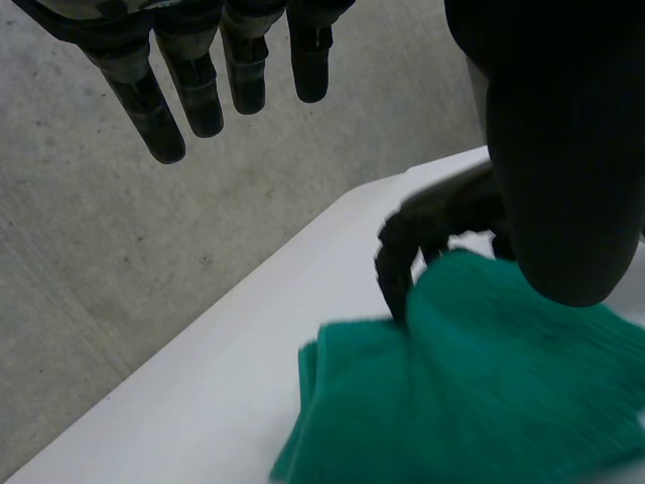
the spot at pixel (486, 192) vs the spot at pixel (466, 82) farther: the spot at pixel (466, 82)
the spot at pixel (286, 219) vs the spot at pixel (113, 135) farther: the spot at pixel (286, 219)
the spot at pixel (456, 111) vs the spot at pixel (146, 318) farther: the spot at pixel (456, 111)
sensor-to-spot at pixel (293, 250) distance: 30.3 inches
